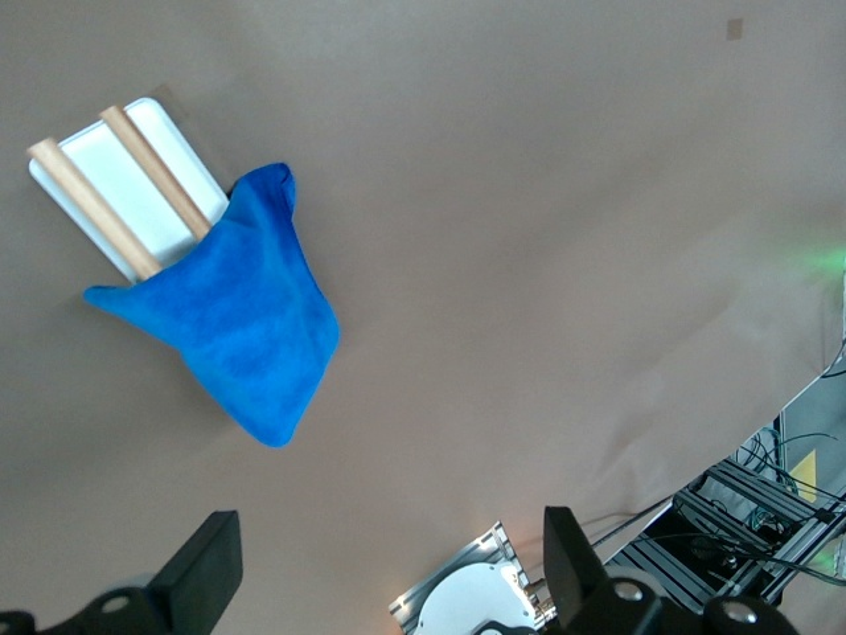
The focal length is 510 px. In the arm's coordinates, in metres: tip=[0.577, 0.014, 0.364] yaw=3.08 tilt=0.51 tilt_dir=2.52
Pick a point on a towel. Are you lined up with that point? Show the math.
Towel: at (238, 326)
Spot straight below the gripper: (265, 306)
Gap right in the image ≈ -0.022 m
Gap up in the image ≈ -0.007 m
Image right, in the arm's axes = (cos(yaw), sin(yaw)) = (cos(3.08), sin(3.08)) = (-0.998, 0.062)
Image up, in the arm's axes = (-sin(yaw), cos(yaw)) = (-0.062, -0.998)
Move = gap right × image right + gap up × image up = -0.022 × (-0.998, 0.062) + (-0.007) × (-0.062, -0.998) = (0.022, 0.006) m
New position = tip + move = (0.577, 0.014) + (0.022, 0.006) = (0.599, 0.020) m
Length of the move = √(0.022² + 0.006²) = 0.023 m
Lined up (within 0.02 m)? 0.023 ≥ 0.02, so no
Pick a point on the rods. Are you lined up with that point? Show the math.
Rods: at (86, 199)
Spot straight below the gripper: (265, 306)
Gap right in the image ≈ -0.093 m
Gap up in the image ≈ 0.085 m
Image right, in the arm's axes = (cos(yaw), sin(yaw)) = (cos(3.08), sin(3.08)) = (-0.998, 0.062)
Image up, in the arm's axes = (-sin(yaw), cos(yaw)) = (-0.062, -0.998)
Move = gap right × image right + gap up × image up = -0.093 × (-0.998, 0.062) + 0.085 × (-0.062, -0.998) = (0.088, -0.091) m
New position = tip + move = (0.577, 0.014) + (0.088, -0.091) = (0.665, -0.077) m
Length of the move = √(0.088² + (-0.091)²) = 0.127 m
Lined up (within 0.02 m)? 0.127 ≥ 0.02, so no
